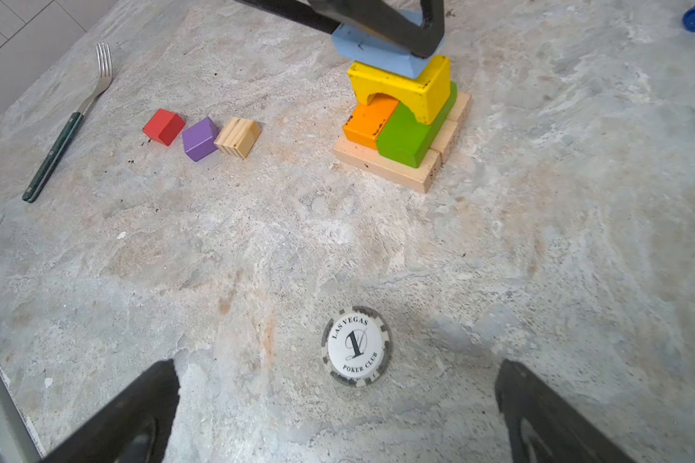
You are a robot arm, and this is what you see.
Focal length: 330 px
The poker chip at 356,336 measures 4.0cm across.
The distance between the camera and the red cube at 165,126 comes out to 33.0cm.
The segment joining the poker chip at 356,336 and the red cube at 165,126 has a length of 27.0cm.
